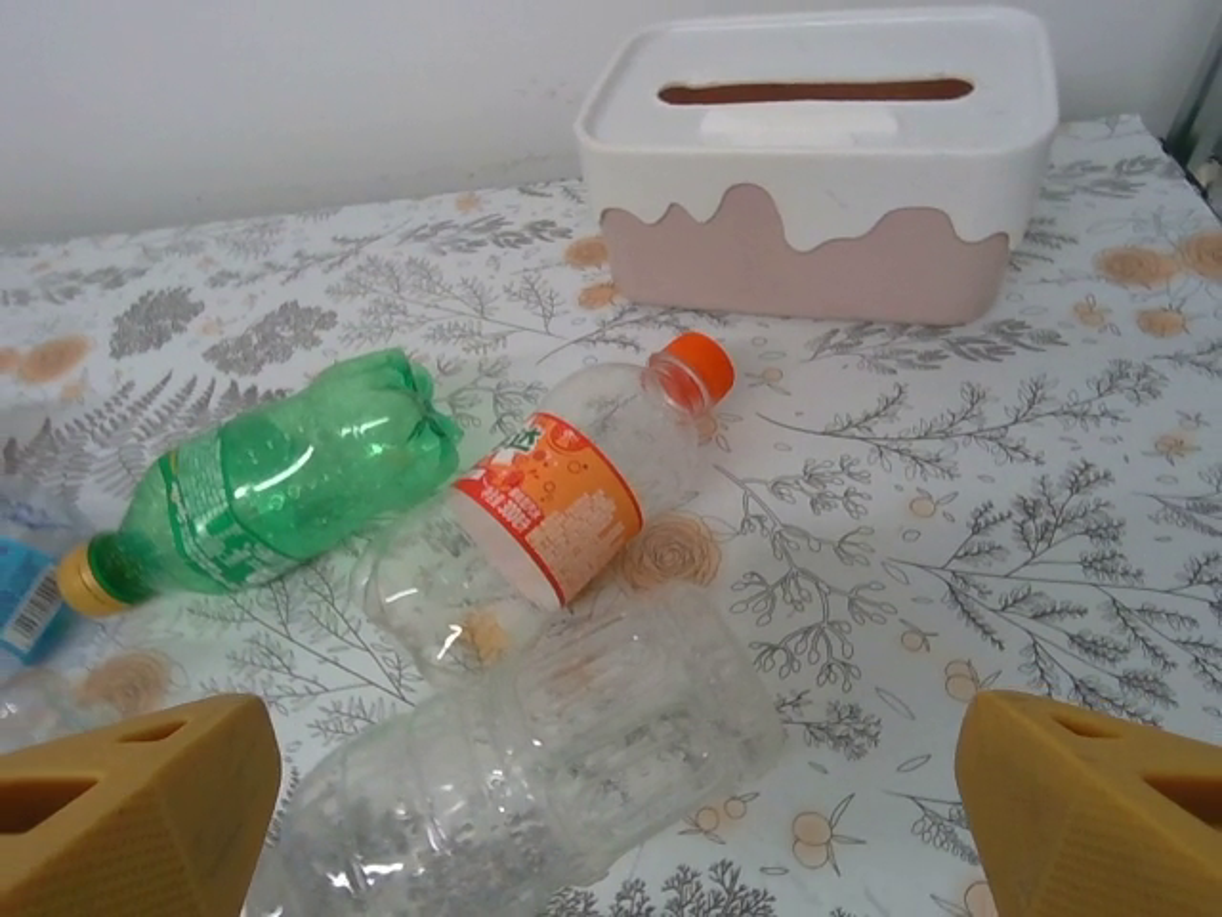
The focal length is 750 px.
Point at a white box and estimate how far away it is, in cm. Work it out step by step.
Position in the image: (823, 163)
Edges: (584, 178), (1044, 163)
Apparent size = sqrt((1044 - 584)^2 + (178 - 163)^2) = 460 px
Physical size ≈ 17.9 cm
Distance from the camera = focal length * physical size / apparent size = 750 * 17.9 / 460 = 29.2 cm
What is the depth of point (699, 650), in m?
0.188
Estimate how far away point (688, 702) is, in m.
0.187
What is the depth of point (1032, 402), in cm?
30.2
